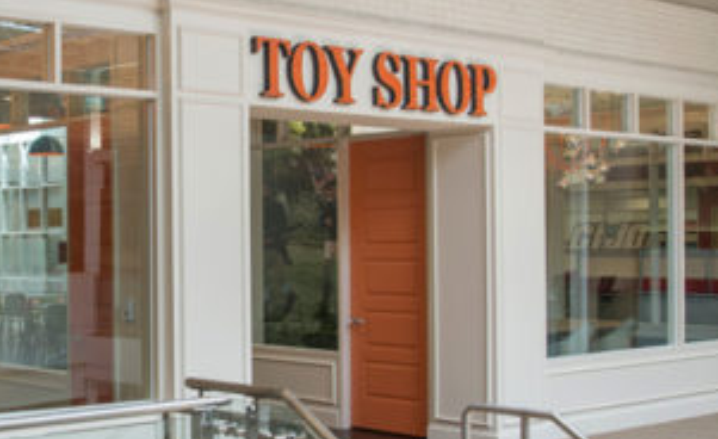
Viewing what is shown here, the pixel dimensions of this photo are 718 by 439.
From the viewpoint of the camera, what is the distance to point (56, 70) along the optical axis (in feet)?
22.9

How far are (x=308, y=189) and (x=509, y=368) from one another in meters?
2.32

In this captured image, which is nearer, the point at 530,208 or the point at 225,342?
the point at 225,342

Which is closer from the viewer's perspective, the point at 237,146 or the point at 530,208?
the point at 237,146

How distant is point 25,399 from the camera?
22.7ft

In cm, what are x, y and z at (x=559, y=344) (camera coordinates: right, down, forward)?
(155, 97, 994)

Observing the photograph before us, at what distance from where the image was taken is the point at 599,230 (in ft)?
34.2

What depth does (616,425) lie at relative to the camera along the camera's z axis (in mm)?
10375

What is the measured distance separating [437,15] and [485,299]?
6.64ft

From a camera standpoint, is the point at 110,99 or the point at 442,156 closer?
the point at 110,99

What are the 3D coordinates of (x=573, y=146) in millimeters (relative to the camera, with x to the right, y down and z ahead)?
(1689, -570, 10191)

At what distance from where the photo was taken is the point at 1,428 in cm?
368

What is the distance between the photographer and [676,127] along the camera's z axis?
11197 millimetres

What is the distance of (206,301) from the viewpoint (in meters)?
7.42

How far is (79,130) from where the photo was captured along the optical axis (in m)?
7.12

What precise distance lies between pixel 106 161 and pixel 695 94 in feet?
20.0

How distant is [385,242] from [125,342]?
10.7 feet

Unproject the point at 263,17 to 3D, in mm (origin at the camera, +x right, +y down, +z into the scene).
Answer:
(-576, -1212, 7827)

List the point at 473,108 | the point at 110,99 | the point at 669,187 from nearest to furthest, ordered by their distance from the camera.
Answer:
the point at 110,99
the point at 473,108
the point at 669,187

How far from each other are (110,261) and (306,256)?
3365 millimetres

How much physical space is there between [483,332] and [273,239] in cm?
217

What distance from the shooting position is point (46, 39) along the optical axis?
7.00 metres

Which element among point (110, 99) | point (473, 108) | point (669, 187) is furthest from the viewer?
point (669, 187)
